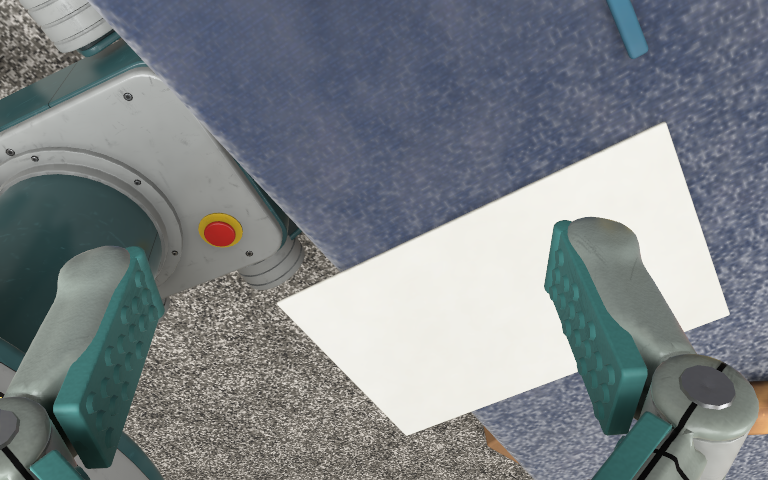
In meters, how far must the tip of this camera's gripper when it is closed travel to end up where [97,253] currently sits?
0.043

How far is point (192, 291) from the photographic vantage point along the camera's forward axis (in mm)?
1409

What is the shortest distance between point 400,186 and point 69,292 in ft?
0.949

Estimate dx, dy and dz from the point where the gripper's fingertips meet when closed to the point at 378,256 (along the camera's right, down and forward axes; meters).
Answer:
(0.002, 0.006, 0.296)

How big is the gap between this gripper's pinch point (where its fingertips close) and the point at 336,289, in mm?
313

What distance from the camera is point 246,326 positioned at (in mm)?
1486

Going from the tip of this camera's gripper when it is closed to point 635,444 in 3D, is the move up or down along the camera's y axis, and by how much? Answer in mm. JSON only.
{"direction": "down", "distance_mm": 21}

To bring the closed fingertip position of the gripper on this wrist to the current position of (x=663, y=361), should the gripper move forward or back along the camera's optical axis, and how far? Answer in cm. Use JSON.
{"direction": "back", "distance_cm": 2.8}

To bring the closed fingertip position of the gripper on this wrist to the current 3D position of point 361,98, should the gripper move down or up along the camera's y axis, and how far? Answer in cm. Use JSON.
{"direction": "up", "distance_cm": 7.8}

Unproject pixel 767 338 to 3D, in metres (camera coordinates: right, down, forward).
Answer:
(0.282, 0.073, 0.490)

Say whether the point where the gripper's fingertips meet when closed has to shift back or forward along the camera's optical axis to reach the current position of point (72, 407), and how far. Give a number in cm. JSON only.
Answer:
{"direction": "back", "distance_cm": 3.1}

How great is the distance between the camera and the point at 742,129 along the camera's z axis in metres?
0.373

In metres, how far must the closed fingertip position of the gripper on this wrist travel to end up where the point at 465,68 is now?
0.244

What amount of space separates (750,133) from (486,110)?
0.153 metres

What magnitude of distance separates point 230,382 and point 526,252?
1.317 m

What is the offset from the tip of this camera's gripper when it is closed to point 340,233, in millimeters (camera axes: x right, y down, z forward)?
(-21, -8, 285)

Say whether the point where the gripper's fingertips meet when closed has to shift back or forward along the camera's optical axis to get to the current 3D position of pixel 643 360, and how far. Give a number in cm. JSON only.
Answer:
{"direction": "back", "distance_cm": 2.9}

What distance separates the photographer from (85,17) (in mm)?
632

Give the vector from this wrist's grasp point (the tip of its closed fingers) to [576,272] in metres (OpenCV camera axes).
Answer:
(0.036, 0.001, -0.014)

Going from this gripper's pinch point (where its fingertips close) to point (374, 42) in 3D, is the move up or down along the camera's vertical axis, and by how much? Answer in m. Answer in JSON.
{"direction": "up", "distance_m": 0.102}
